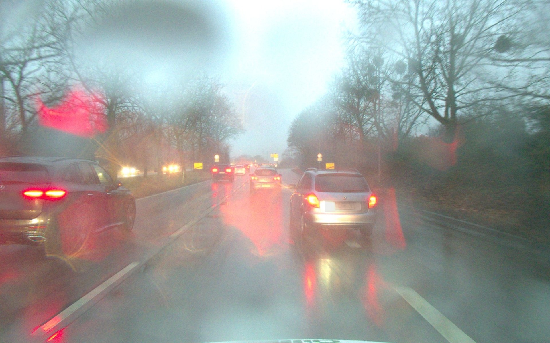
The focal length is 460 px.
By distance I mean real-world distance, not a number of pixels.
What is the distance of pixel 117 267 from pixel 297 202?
3913 mm

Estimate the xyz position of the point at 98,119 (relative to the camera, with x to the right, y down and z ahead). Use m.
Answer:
(-11.84, -3.05, 30.19)

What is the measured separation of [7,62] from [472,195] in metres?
18.0

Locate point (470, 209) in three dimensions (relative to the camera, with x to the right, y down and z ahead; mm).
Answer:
(6356, 1315, 15423)

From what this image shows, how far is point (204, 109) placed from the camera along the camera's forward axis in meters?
50.1

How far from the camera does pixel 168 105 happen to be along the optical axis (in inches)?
1307

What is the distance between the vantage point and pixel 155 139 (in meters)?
41.1

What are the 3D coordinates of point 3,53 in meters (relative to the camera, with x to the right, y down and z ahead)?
(-10.31, -4.11, 17.26)

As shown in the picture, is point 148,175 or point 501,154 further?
point 148,175

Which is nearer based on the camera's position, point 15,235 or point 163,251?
point 15,235

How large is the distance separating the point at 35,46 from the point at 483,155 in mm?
17783

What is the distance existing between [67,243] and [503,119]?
16752 millimetres

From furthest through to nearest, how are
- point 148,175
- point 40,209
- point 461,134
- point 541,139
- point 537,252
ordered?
point 148,175 > point 461,134 > point 541,139 > point 537,252 > point 40,209

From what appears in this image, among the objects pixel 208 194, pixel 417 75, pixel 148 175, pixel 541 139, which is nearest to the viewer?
pixel 541 139

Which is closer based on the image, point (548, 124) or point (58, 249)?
point (58, 249)

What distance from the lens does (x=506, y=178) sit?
18142 millimetres

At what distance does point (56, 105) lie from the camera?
2694 centimetres

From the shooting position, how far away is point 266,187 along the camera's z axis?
24.8 m

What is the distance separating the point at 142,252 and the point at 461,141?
66.0 feet

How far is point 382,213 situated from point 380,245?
2.09 ft

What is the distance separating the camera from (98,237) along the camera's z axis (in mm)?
8965

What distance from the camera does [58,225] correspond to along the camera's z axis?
22.3 feet

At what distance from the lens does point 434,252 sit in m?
8.93
